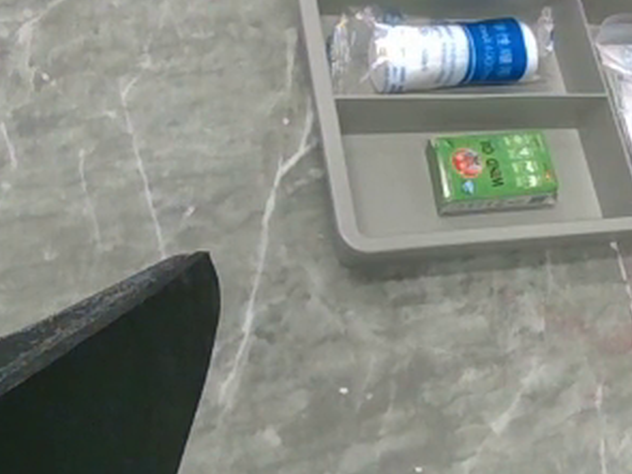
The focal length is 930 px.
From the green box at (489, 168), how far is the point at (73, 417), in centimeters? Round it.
33 centimeters
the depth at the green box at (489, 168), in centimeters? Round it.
42 centimeters
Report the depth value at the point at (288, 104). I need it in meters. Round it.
0.44 meters
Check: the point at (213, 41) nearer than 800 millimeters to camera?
Yes
